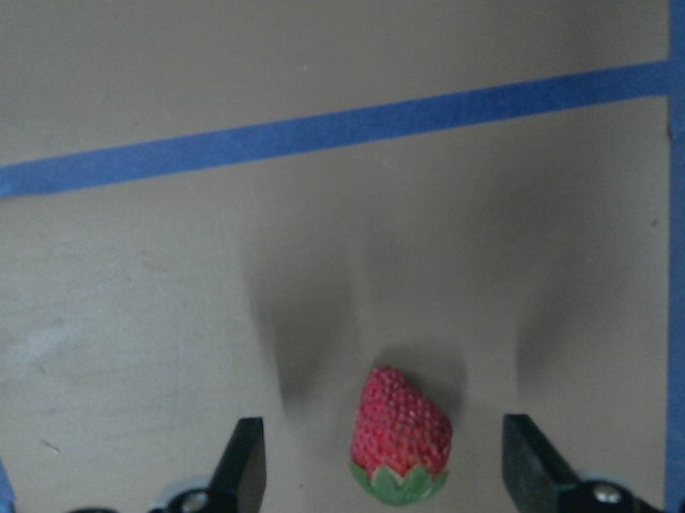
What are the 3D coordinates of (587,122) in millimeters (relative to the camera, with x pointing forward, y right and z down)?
(154, 75, -42)

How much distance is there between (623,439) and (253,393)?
0.14m

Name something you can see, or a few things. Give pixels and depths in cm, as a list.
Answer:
- lone strawberry (402, 432): 14.6 cm

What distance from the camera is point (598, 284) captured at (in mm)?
168

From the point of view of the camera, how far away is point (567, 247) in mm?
163

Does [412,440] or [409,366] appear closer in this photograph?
[412,440]

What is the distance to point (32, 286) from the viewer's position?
0.15m

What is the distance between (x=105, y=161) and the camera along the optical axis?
143mm

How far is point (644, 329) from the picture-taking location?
0.17 meters

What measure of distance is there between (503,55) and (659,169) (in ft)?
0.21

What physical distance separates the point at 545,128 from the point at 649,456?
0.13m

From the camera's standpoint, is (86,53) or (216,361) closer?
(86,53)

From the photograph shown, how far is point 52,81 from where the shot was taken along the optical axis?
137 mm

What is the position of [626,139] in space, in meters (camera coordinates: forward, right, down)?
(0.157, 0.089, -0.038)

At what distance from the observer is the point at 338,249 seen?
0.513 feet

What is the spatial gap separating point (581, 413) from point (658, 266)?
0.191ft

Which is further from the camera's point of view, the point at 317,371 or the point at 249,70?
the point at 317,371

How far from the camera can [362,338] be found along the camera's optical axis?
0.540 ft
